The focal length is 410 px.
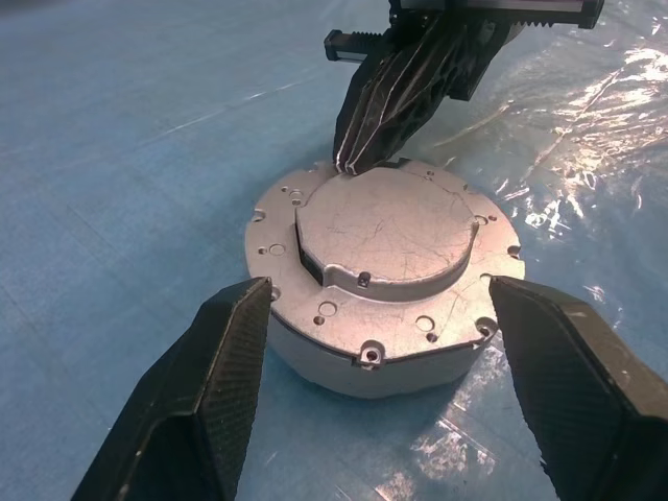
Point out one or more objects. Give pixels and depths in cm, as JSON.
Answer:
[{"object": "lid", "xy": [388, 224], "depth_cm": 13.0}, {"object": "motor housing", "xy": [366, 371], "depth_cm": 11.2}]

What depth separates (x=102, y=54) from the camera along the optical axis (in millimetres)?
325

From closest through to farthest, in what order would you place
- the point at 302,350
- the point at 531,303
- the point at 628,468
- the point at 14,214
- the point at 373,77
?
the point at 628,468
the point at 531,303
the point at 302,350
the point at 373,77
the point at 14,214

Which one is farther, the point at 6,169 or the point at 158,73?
the point at 158,73

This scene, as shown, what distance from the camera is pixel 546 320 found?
7.8cm

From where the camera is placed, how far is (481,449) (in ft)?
0.442

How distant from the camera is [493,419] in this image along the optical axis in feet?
0.465

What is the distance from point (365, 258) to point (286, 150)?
0.146m

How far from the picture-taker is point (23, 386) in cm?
14.2

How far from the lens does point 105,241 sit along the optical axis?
0.189 m

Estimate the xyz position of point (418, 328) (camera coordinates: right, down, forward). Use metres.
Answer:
(0.023, 0.021, 0.113)

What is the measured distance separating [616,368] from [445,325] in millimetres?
52

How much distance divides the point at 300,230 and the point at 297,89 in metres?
0.205

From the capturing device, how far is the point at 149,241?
7.50 inches

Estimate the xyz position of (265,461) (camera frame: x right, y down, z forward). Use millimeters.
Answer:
(-22, 66, 129)

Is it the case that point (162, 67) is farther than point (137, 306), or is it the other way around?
point (162, 67)

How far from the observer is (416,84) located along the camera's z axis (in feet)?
0.490

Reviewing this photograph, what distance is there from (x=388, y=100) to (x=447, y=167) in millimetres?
106
